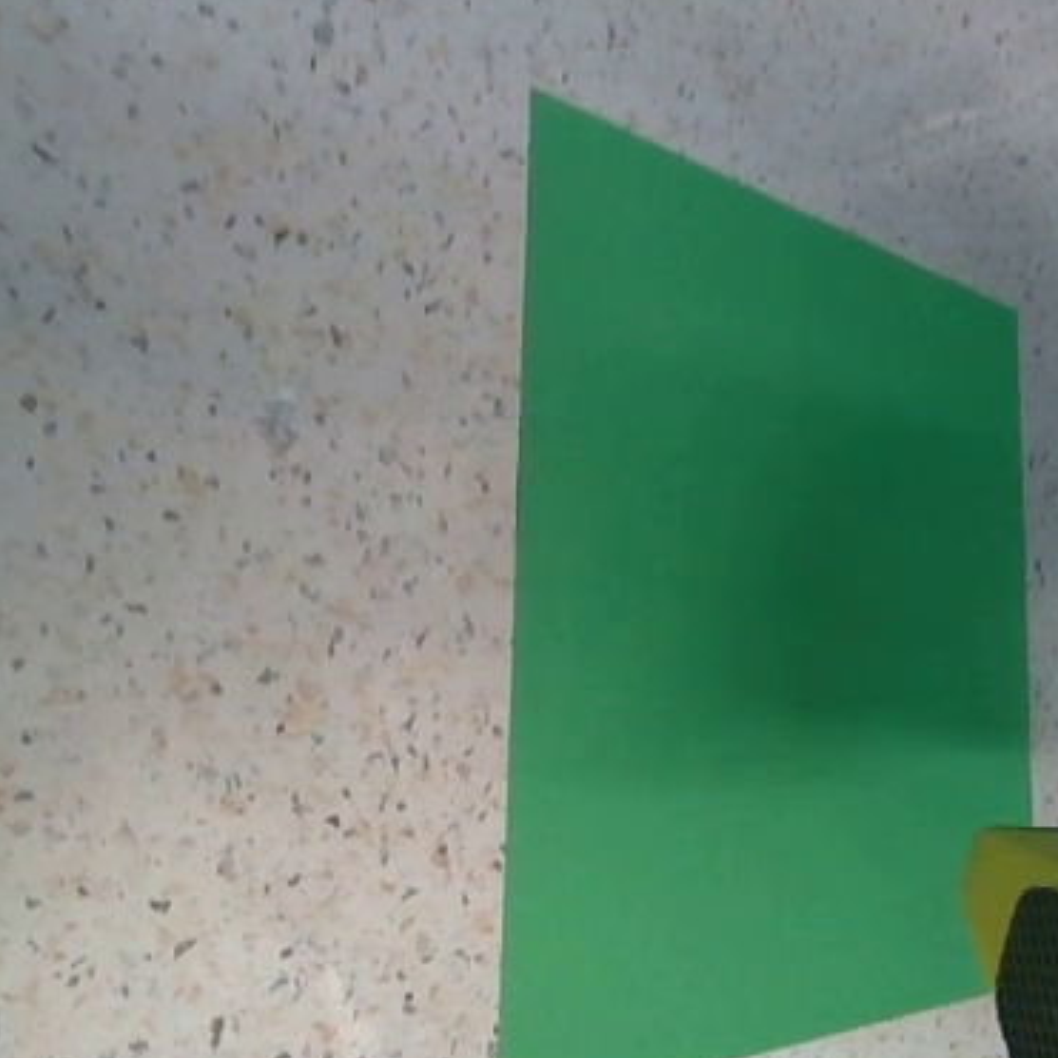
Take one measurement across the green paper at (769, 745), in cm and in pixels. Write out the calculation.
Real size ≈ 19.5 cm
Endpoints: (760, 1050), (787, 210)
Apparent size = sqrt((787 - 760)^2 + (1050 - 210)^2) = 840 px
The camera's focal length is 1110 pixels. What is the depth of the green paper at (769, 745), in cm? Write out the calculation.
Depth = focal length * real size / apparent size = 1110 * 19.5 / 840 = 25.8 cm
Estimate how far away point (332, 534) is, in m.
0.187
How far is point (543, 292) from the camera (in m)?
0.221
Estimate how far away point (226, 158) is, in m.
0.181
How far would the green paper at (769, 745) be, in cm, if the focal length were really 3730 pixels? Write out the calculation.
Depth = focal length * real size / apparent size = 3730 * 19.5 / 840 = 86.6 cm
